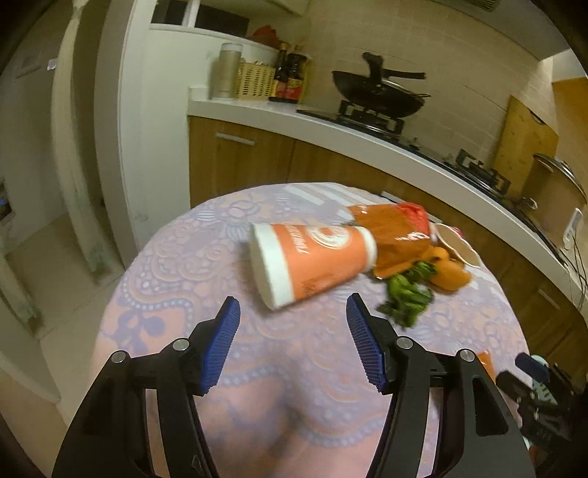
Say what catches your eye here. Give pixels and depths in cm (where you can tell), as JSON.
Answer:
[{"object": "white pillar", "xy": [113, 147], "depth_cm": 45.0}, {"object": "rice cooker", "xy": [555, 199]}, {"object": "orange paper cup", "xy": [312, 258], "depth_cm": 19.4}]

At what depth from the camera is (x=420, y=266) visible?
0.772 ft

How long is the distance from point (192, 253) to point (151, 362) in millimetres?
178

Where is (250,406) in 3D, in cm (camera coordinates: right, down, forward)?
(-3.1, 11.7, 13.0)

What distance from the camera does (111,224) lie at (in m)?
0.746

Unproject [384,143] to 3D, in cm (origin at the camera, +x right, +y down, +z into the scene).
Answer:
(18.3, -20.3, 40.3)

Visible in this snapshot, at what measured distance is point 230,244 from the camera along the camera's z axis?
0.251 meters

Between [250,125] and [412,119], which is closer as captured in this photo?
[250,125]

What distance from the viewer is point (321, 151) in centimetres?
46.6

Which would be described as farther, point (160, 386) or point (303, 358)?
point (303, 358)

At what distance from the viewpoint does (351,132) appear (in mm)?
410

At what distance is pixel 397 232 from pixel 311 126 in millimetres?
316

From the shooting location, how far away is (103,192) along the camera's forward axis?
25.54 inches

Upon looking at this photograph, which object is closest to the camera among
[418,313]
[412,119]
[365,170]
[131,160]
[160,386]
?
[160,386]

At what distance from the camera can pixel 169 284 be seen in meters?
0.194

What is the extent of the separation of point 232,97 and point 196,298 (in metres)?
0.673

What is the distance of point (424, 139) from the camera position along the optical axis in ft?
2.535

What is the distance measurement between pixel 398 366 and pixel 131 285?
0.746 feet
